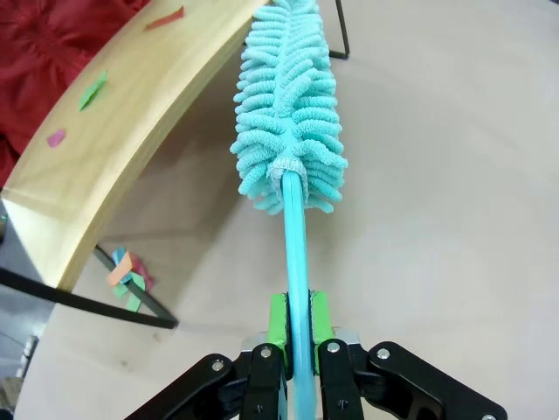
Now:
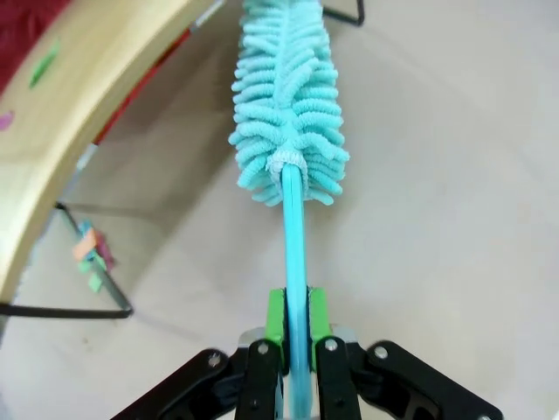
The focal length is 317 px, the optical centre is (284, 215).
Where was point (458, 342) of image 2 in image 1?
[482, 289]
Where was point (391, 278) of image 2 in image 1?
[413, 246]
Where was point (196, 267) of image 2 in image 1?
[240, 268]
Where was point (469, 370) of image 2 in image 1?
[497, 312]
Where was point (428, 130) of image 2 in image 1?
[417, 130]
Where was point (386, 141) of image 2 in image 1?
[386, 143]
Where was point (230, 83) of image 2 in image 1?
hidden
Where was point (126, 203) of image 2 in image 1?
[161, 226]
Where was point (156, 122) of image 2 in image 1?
[183, 156]
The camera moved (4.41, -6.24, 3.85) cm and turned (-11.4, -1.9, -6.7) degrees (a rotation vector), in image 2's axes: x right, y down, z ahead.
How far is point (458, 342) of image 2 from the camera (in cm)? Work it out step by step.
In image 1: (482, 289)
Lens distortion: too large to triangulate
Depth ≈ 21.3 cm
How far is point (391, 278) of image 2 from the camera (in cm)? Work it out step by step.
In image 1: (413, 246)
Lens distortion: too large to triangulate
Depth ≈ 24.0 cm
